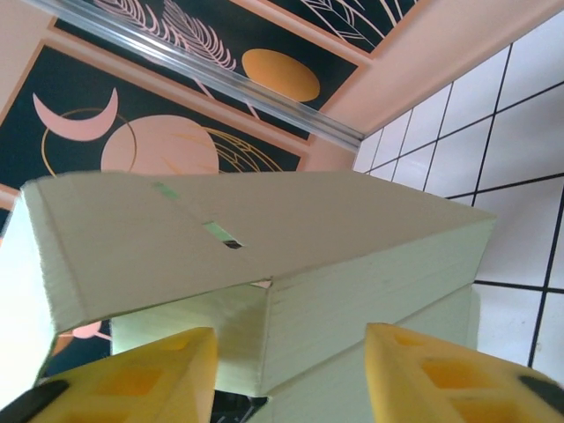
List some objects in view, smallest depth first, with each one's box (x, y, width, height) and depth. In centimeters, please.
white cardboard box: [0, 172, 494, 235]; 11.2 cm
clear plastic tube: [26, 0, 338, 149]; 73.2 cm

